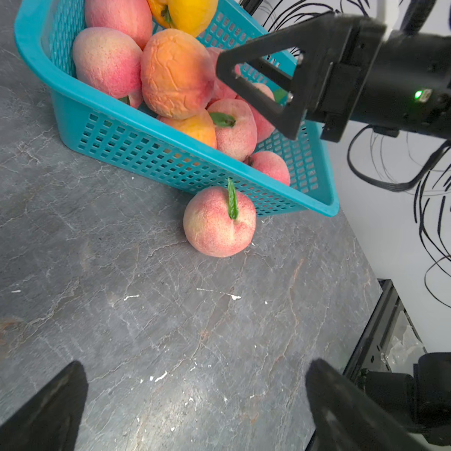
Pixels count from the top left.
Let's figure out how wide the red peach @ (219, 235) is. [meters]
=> Approx. 0.076 m
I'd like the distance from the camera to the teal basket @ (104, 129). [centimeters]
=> Approx. 20.7 cm
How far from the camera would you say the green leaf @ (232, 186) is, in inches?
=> Approx. 10.2 in
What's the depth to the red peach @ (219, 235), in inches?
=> Approx. 9.9 in
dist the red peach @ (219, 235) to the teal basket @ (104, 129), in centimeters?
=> Approx. 13.7 cm
